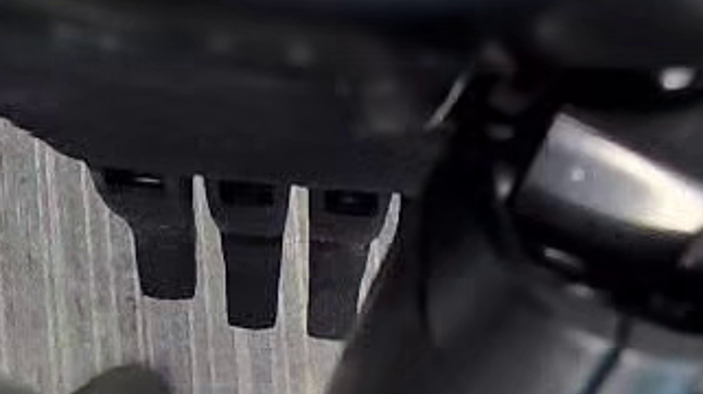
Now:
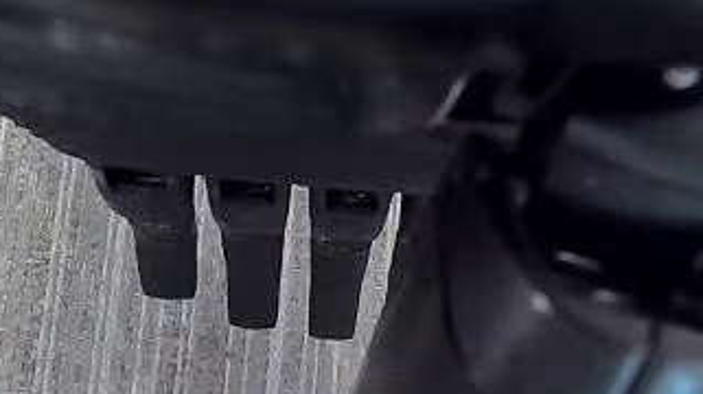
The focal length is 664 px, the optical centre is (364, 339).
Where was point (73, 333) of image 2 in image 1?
[21, 278]
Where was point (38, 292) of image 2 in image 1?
out of view
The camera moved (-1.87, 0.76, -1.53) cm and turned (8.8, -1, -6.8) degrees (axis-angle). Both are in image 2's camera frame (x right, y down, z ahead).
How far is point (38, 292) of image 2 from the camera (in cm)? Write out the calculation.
Same point in image 1: out of view, so can't triangulate
Estimated depth: about 56.3 cm
